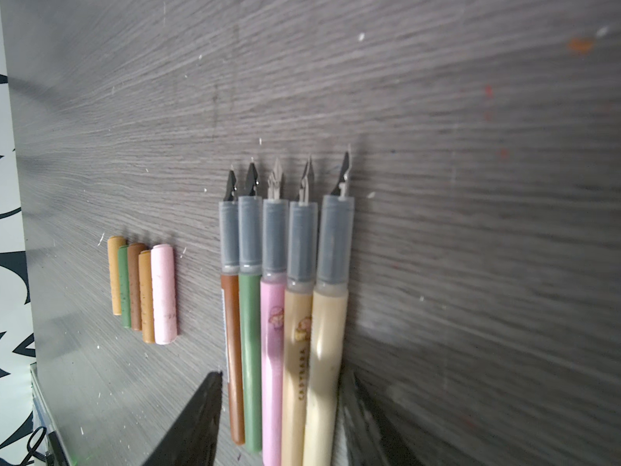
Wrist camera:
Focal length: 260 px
[request] Depth estimate for the beige pen near 302,209, please.
A) 3.5 inches
B) 2.3 inches
[reply] A
[request] Does the end effector need a leftward or rightward shift to align with the brown pen near 227,206?
A) left
B) right
[reply] A
[request] Which way should I jog the tool to line it up with the cream pen near 336,224, left or right?
A) right
B) left
[reply] A
[request] The pink cap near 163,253: offset from the fingertips, in the hand frame?
A) 2.8 inches left, 0.3 inches up, 2.9 inches forward
B) 2.8 inches right, 0.3 inches up, 2.9 inches forward
[reply] A
